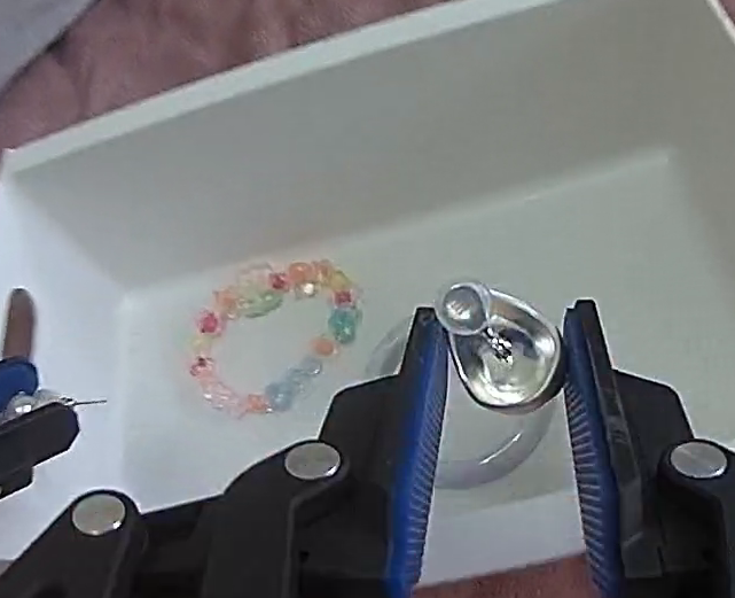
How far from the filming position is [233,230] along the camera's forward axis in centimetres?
31.0

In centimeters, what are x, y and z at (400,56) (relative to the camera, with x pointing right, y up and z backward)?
(1.0, 8.3, -23.3)

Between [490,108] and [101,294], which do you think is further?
[101,294]

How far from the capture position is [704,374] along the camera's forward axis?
0.239 metres

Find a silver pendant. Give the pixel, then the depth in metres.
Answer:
[503, 359], 0.135 metres

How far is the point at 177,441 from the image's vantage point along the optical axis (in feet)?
1.004

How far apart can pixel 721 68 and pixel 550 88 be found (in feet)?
0.229

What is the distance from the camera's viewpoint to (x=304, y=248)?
1.055ft

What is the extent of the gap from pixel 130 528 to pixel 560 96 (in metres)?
0.228

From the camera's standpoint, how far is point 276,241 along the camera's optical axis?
1.046ft

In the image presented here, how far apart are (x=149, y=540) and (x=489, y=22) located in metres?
0.199

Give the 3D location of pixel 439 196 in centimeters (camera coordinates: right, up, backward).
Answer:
(3.1, 4.4, -29.9)

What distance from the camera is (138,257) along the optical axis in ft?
1.060

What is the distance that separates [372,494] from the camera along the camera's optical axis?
87 millimetres

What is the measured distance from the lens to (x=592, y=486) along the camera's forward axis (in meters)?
0.083

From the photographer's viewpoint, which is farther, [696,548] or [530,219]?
[530,219]

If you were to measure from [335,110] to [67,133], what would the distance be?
0.114 meters

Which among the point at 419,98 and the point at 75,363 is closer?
the point at 419,98
